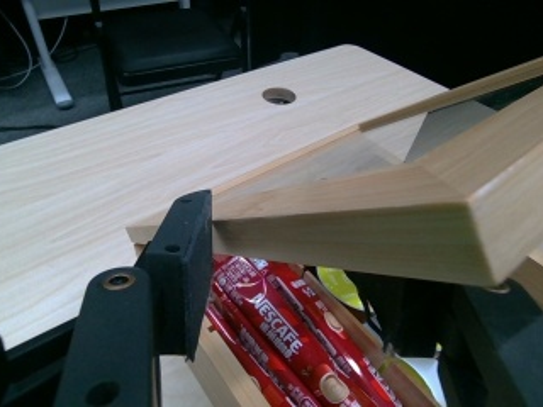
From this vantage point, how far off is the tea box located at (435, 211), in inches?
It's roughly 2.2in from the lens.
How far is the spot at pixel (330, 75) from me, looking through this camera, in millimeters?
Close to 607mm.
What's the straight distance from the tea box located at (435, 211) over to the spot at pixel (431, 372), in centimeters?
About 19.6cm apart.
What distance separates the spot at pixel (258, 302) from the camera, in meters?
About 0.211m from the camera.
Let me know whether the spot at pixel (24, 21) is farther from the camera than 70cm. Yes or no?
Yes.
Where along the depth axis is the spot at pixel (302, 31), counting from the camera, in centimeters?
It's about 170.2cm away.
